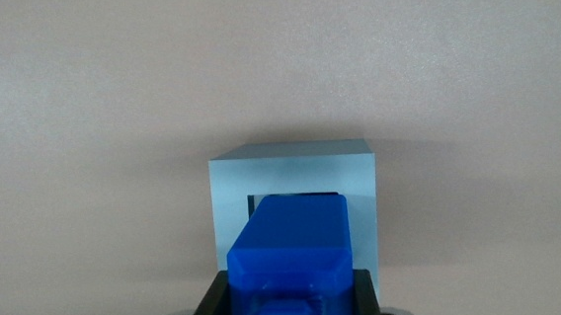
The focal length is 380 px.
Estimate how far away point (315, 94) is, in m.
0.28
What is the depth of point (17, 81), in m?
0.28
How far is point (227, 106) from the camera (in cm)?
28.1
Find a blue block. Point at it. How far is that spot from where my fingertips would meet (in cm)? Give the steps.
Where the fingertips would meet: at (296, 279), depth: about 15.5 cm
Blue block: at (290, 266), depth: about 14.0 cm
Ahead = object depth - fingertip depth = 14.0 - 15.5 = -1.5 cm
Right of the fingertips: about -0.1 cm
Down from the fingertips: about -1.0 cm
Total distance = sqrt(ahead^2 + right^2 + down^2) = sqrt((-1.5)^2 + (-0.1)^2 + (-1.0)^2) = 1.8 cm
